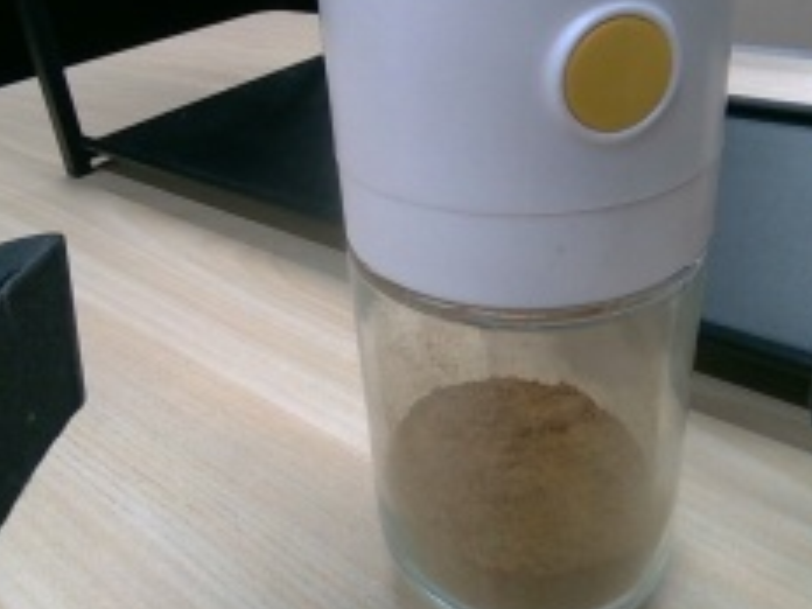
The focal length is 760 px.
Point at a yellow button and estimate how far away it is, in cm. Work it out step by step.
Location: (621, 64)
Edges: (617, 19), (617, 131)
Size in pixels = 131 − 19 = 112 px
True size ≈ 1.4 cm
Distance from the camera = focal length × true size ÷ size in pixels = 760 × 1.4 ÷ 112 = 9.5 cm
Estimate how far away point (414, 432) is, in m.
0.132
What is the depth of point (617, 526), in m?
0.134
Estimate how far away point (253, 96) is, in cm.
45.7
